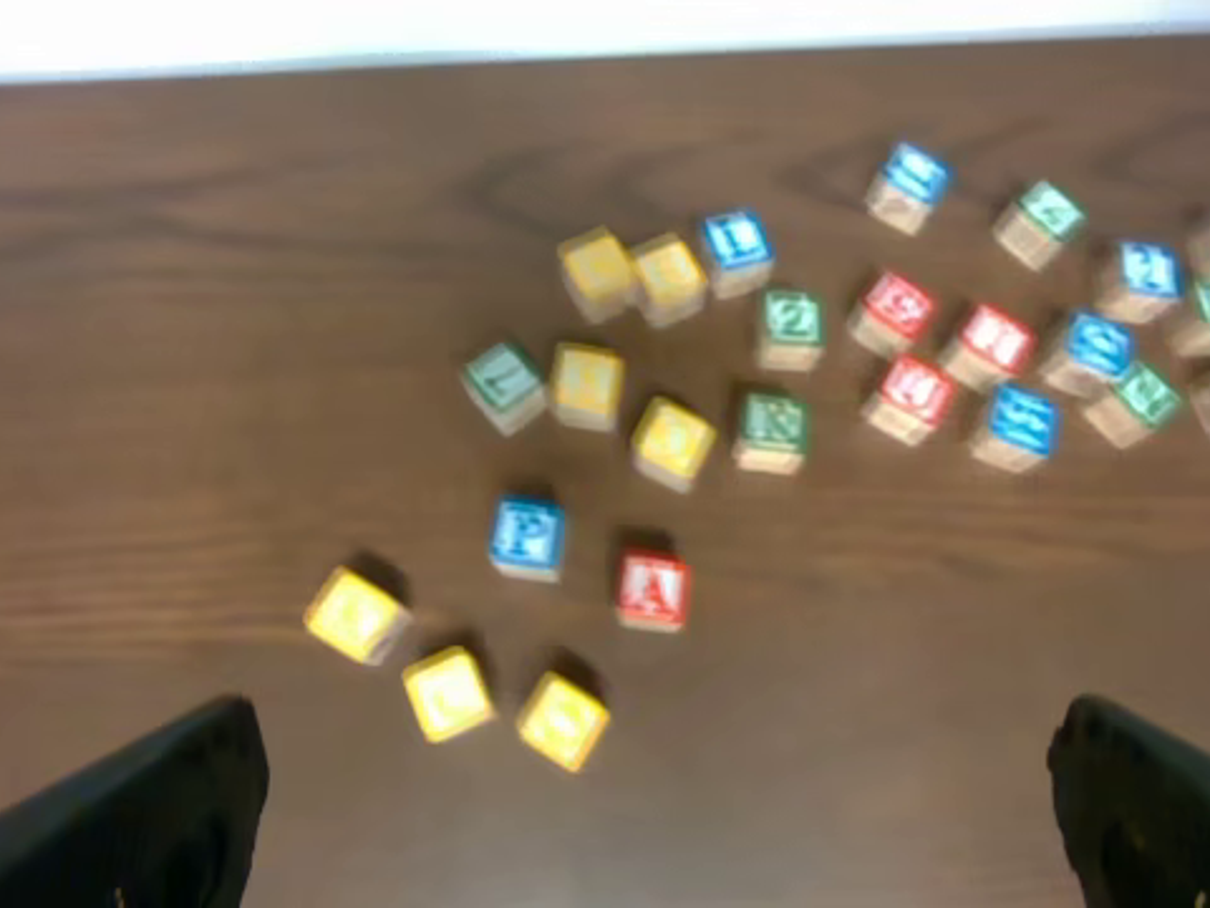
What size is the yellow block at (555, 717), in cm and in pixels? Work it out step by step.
Actual size ≈ 3.5 cm
Edge pixels: (528, 701), (595, 742)
Apparent size = sqrt((595 - 528)^2 + (742 - 701)^2) = 79 px
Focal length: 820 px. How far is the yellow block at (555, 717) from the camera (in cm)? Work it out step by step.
Depth = focal length * actual size / apparent size = 820 * 3.5 / 79 = 36.3 cm
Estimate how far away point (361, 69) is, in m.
0.51
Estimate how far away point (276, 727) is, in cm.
38.5
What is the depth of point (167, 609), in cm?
40.0
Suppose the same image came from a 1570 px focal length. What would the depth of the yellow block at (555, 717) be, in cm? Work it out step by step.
Depth = focal length * actual size / apparent size = 1570 * 3.5 / 79 = 69.6 cm
